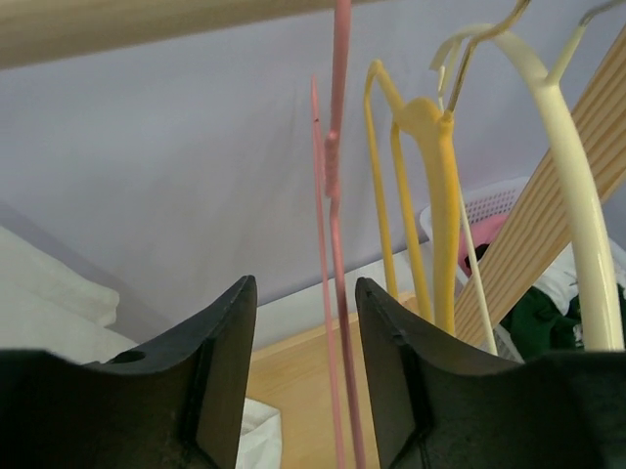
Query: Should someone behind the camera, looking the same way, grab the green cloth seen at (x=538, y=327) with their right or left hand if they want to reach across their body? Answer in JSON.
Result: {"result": "left"}
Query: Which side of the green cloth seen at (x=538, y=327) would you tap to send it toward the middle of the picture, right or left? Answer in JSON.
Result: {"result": "right"}
